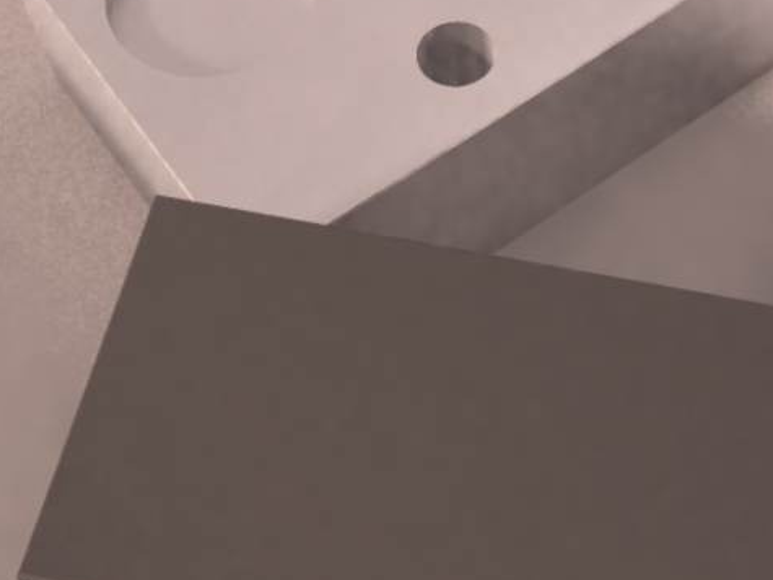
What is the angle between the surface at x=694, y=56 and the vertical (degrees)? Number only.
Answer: 0
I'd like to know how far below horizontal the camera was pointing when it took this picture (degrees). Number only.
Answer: 63
